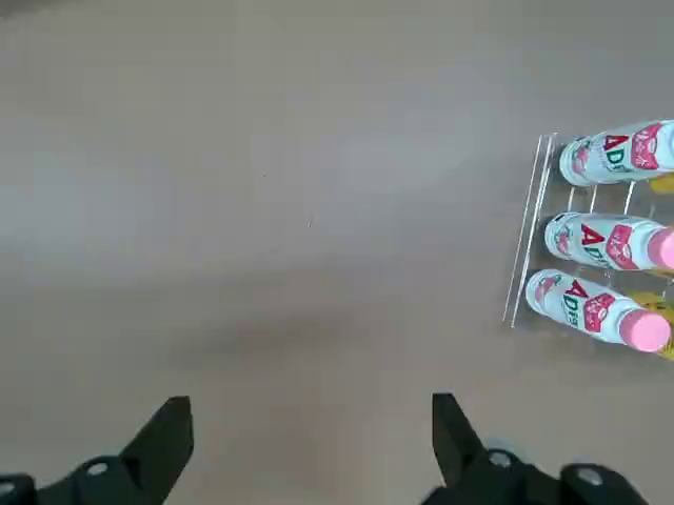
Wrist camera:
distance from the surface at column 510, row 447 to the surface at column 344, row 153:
52.9cm
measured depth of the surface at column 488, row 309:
62.0cm
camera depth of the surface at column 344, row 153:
60.4cm
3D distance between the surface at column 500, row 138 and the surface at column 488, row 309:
25.6cm
